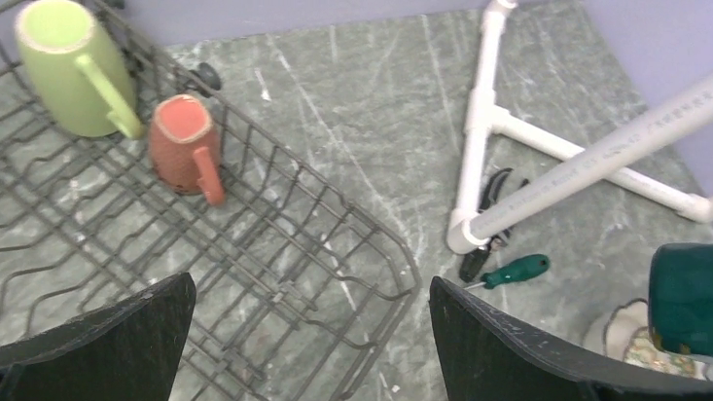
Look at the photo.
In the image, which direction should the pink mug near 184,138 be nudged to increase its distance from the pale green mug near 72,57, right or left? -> right
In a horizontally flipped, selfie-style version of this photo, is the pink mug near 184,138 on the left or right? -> right
